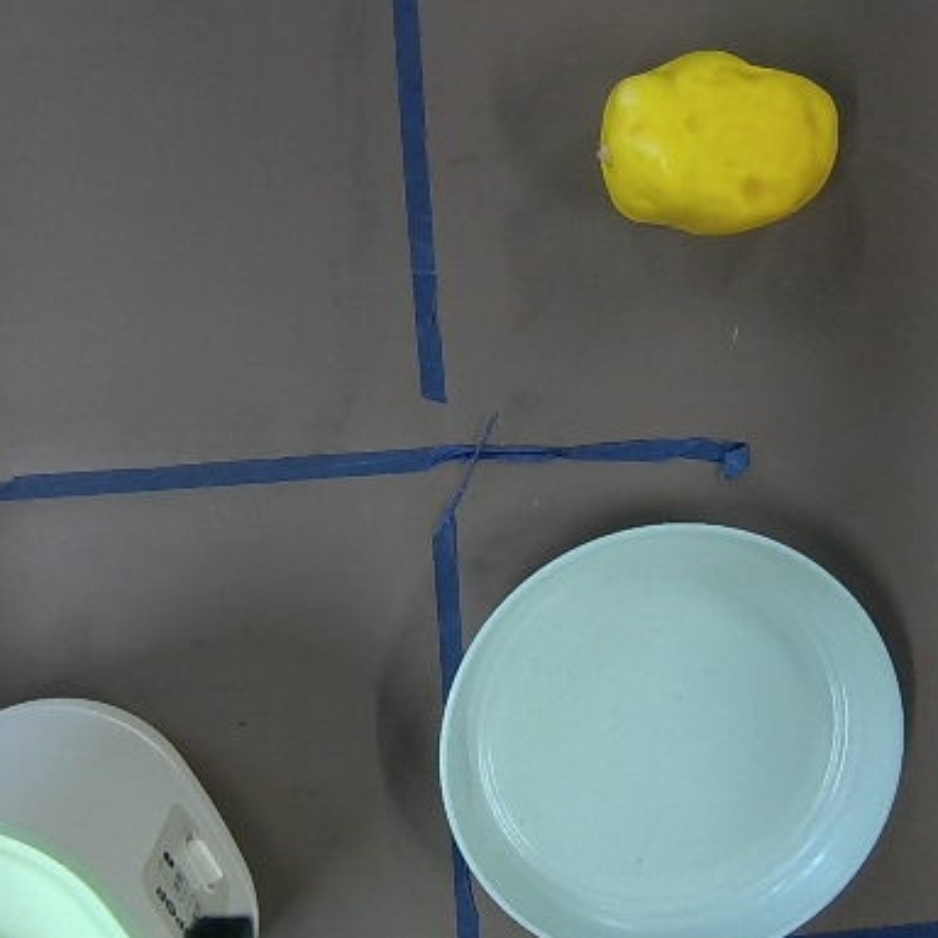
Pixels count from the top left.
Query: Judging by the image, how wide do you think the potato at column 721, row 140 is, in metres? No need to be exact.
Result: around 0.09 m
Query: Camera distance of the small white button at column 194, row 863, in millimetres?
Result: around 409 mm
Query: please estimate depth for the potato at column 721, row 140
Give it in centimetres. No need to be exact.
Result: around 41 cm
